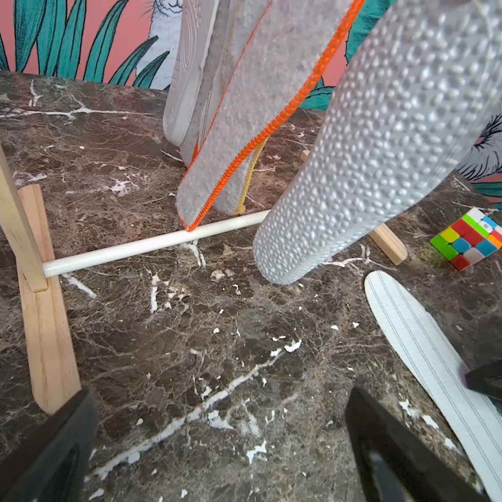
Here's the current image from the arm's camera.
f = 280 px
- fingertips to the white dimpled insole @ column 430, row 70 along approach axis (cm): 8.8
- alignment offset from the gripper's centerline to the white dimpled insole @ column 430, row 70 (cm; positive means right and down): (9.9, -9.6)
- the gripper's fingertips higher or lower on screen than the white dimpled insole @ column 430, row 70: lower
